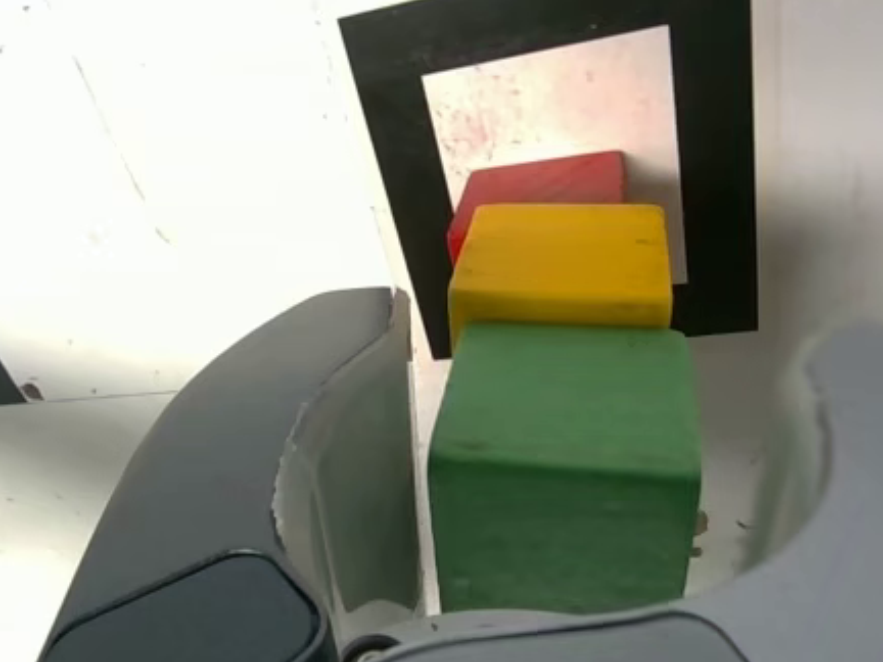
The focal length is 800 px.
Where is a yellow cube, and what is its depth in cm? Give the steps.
Location: (540, 262)
Edges: (452, 276), (666, 257)
Span in the image = √((666 - 452)² + (276 - 257)²) = 215 px
Physical span ≈ 4.0 cm
Distance = focal length × physical span / span in the image = 800 × 4.0 / 215 = 14.9 cm
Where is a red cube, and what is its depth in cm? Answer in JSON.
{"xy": [591, 176], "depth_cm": 19.8}
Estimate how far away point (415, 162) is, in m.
0.222
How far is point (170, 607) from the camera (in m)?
0.070
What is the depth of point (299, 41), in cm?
20.9
